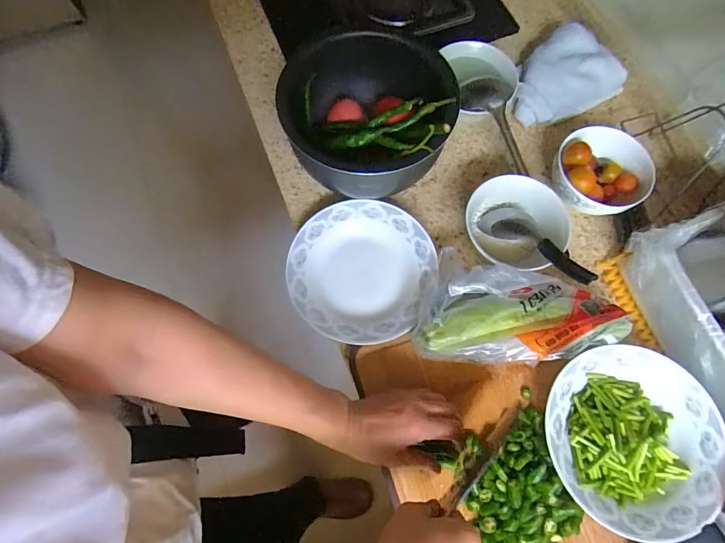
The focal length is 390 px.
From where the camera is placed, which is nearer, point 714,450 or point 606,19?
point 714,450

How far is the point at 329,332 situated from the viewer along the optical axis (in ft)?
1.578

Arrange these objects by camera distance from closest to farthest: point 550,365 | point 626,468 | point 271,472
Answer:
point 626,468 → point 550,365 → point 271,472

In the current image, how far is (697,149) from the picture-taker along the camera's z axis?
0.534 m

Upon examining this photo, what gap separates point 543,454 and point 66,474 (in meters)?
0.444

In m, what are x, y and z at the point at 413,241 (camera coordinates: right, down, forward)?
(0.069, -0.041, 0.522)

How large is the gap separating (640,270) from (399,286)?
0.294 m

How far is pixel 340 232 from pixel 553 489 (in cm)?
39.4

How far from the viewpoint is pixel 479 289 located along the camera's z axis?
43.6cm

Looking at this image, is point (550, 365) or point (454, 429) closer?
point (454, 429)

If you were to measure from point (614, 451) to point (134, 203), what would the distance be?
1135 millimetres

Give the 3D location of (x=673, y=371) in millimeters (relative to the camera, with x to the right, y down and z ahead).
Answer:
(360, 116, 448)

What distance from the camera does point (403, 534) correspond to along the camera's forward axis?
0.314 meters

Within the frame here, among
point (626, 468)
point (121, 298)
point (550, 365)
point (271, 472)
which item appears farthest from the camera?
point (271, 472)

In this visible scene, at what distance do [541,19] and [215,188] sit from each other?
0.790 meters

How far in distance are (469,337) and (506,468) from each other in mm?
151

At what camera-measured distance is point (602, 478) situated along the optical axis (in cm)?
42.1

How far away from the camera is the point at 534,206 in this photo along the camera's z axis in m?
0.519

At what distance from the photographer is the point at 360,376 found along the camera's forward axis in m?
0.492

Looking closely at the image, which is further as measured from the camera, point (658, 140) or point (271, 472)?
point (271, 472)

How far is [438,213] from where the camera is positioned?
1.865ft

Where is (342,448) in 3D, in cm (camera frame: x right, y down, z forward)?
(-2.1, 18.1, 39.5)

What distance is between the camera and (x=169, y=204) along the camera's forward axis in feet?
3.369
